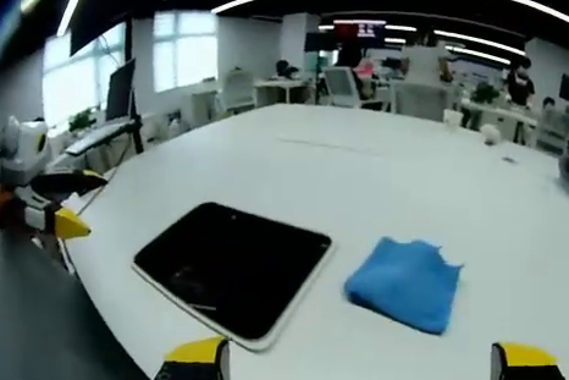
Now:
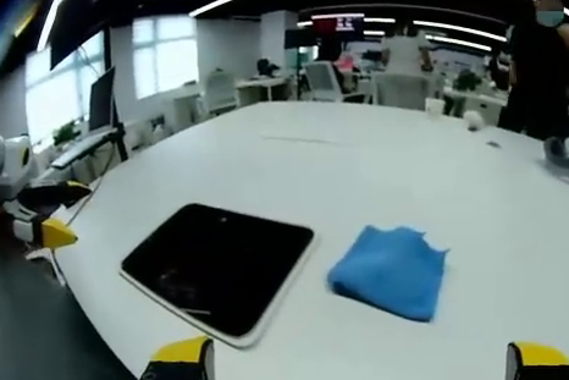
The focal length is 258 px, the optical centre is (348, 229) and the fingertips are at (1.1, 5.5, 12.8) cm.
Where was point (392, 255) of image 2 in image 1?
[407, 267]
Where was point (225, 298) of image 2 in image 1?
[240, 300]
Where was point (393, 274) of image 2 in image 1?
[408, 287]
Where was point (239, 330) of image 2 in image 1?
[255, 333]
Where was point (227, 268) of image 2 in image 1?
[243, 270]
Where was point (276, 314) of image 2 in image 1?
[291, 319]
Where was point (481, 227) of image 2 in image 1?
[495, 244]
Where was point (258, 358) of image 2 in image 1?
[271, 362]
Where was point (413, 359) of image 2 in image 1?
[423, 371]
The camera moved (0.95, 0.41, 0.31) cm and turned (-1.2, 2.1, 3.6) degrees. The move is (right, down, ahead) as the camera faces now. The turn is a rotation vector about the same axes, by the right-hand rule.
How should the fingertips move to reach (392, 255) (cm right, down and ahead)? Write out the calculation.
Match in image 1: (407, 267)
Lens distortion: small
Corrected for the turn = (407, 267) rotated by (1.2, -2.1, -3.6) degrees = (399, 258)
Shift in x = 399 - 392 = 7 px, too small to triangulate
Depth by eye ~ 24.3 cm
Right of the camera = (x - centre x) * depth / focal length = (392 - 348) * 24.3 / 258 = 4.1 cm
Down from the camera = (y - centre y) * depth / focal length = (255 - 229) * 24.3 / 258 = 2.4 cm
From the fingertips = (right, down, depth) - fingertips = (4.1, 2.4, 24.3) - (1.1, 5.5, 12.8) = (3.0, -3.1, 11.5) cm
Between the fingers? no
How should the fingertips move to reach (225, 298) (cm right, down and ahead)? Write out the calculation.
Match in image 1: (240, 300)
Lens distortion: too large to triangulate
Depth by eye ~ 21.2 cm
Right of the camera ~ -11.4 cm
Down from the camera ~ 6.4 cm
From the fingertips = (right, down, depth) - fingertips = (-11.4, 6.4, 21.2) - (1.1, 5.5, 12.8) = (-12.5, 0.9, 8.4) cm
Between the fingers? no
